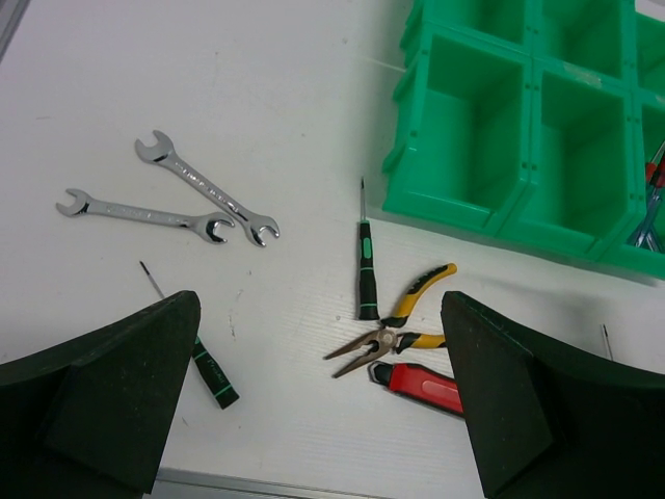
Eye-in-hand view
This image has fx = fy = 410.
Relative to the camera, is pixel (109, 210) nearer than pixel (45, 410)? Answer: no
pixel (36, 475) further than 31 millimetres from cam Answer: yes
which is deeper pixel (608, 121) or the red utility knife at (426, 384) Answer: pixel (608, 121)
Give me the range from the camera to pixel (116, 46). Answer in millimetres. Answer: 391 millimetres
